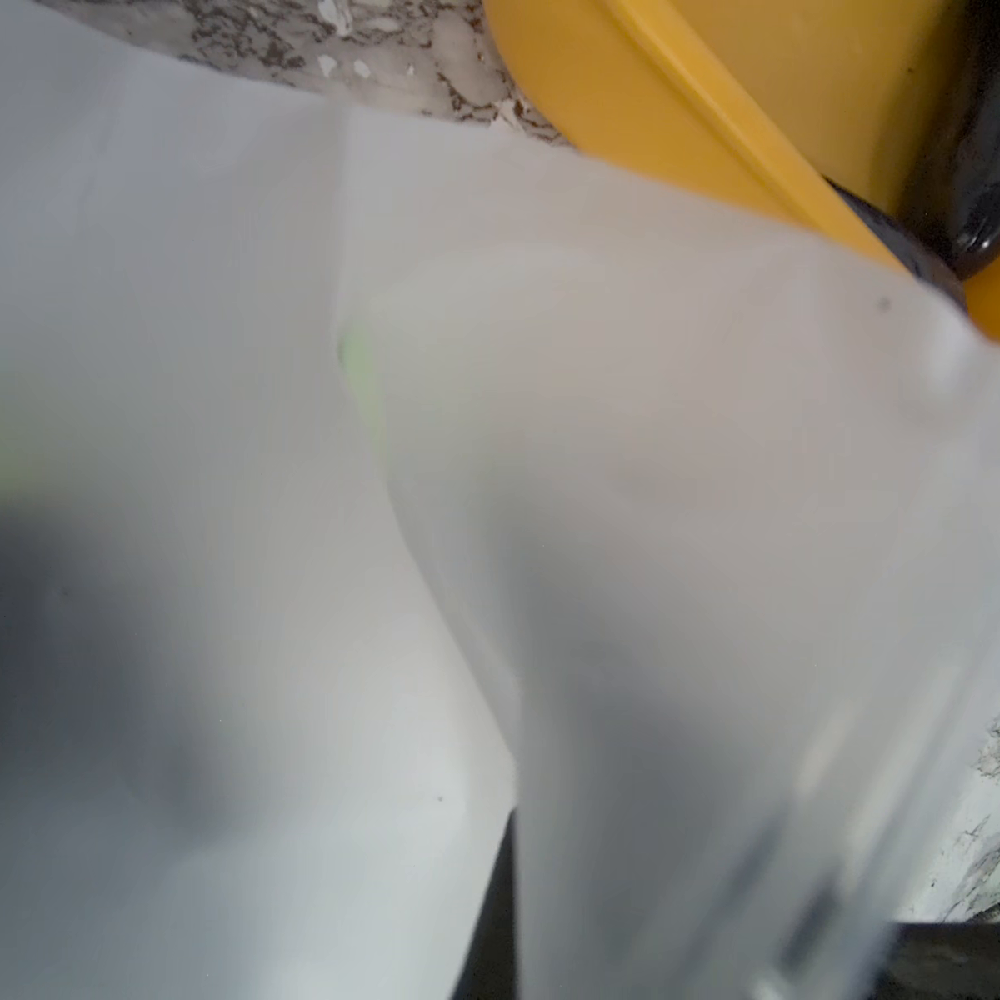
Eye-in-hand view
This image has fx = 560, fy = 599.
the dark eggplant at x=983, y=164 target offset from the gripper tips	Right: 6.6 inches, up: 4.0 inches, forward: 7.0 inches.
the yellow bin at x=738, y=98 target offset from the gripper tips	Right: 1.8 inches, up: 4.3 inches, forward: 3.4 inches.
